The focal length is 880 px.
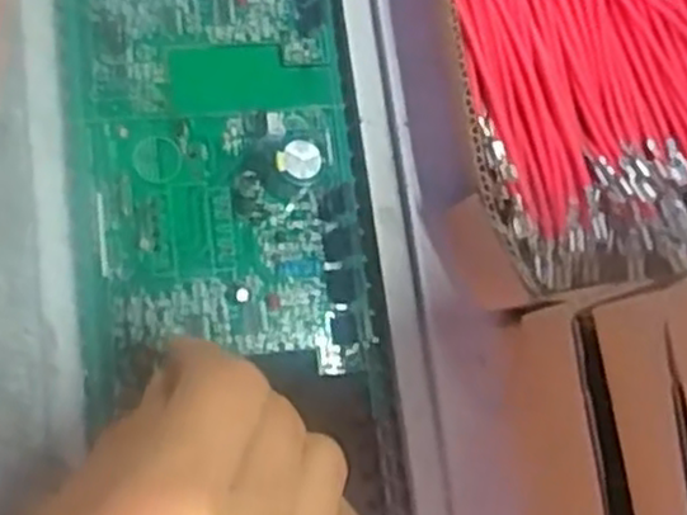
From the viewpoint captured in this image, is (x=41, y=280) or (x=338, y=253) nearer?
(x=41, y=280)

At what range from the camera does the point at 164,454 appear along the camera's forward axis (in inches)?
7.93

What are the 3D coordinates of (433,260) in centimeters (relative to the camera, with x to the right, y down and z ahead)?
(3.0, 0.1, 30.8)

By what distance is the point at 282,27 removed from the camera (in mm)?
318

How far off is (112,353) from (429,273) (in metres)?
0.110

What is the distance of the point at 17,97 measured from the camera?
0.927 feet

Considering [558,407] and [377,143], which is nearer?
[558,407]

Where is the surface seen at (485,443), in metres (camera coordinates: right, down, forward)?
(0.044, 0.058, 0.291)

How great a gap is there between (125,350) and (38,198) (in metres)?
0.058

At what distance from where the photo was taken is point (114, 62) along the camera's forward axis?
303 mm

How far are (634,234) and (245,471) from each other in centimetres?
14.9

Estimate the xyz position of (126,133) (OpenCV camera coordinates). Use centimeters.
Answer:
(-7.6, -4.3, 30.1)

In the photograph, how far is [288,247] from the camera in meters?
0.308

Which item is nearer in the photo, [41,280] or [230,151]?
[41,280]

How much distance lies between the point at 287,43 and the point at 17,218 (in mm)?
115

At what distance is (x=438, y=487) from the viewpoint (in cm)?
29.6

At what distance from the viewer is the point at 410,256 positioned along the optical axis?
0.310 m

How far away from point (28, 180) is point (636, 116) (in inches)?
7.94

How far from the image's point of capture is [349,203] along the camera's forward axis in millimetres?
315

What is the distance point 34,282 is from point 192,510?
0.118 m

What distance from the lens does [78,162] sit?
0.972ft
